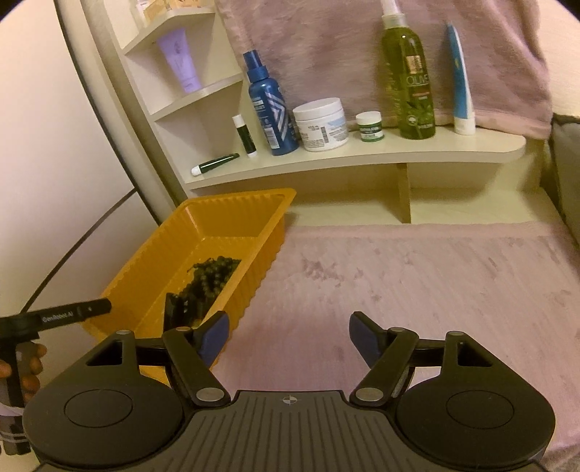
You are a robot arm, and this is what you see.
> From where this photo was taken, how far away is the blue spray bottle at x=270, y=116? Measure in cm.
32.8 cm
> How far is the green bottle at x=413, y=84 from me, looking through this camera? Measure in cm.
23.5 cm
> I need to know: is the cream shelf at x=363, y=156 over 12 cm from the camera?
yes
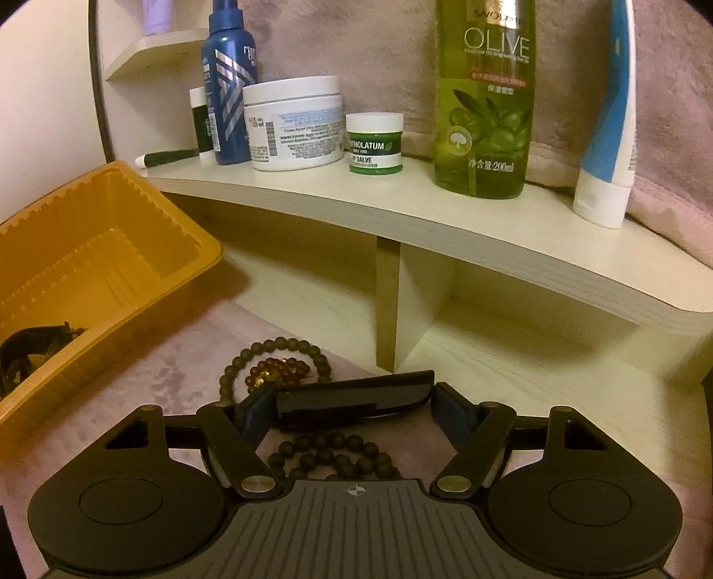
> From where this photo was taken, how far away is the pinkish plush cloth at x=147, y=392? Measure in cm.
17.7 cm
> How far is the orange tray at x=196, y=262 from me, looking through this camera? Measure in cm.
20.0 cm
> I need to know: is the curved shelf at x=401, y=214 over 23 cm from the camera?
no
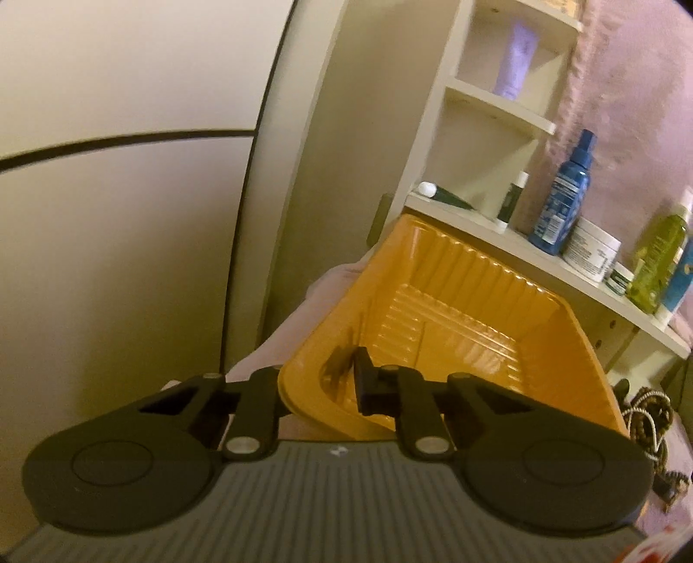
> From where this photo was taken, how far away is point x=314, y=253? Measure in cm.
52.0 cm
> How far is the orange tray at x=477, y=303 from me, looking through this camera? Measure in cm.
31.5 cm
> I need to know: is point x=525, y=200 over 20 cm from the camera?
yes
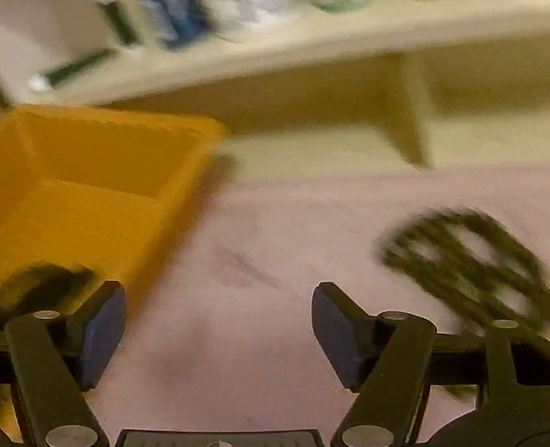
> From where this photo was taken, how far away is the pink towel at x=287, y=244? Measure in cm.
30.7 cm
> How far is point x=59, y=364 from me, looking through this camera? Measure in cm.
7.3 cm
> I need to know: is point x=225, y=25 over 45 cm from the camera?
no
